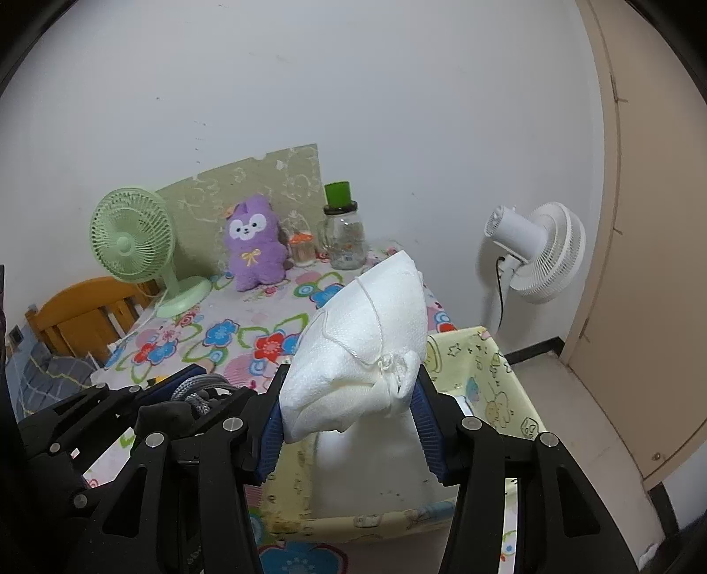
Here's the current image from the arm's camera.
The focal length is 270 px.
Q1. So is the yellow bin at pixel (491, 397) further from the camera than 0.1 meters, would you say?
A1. yes

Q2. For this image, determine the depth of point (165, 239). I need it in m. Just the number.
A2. 0.452

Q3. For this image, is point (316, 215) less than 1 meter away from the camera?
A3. yes

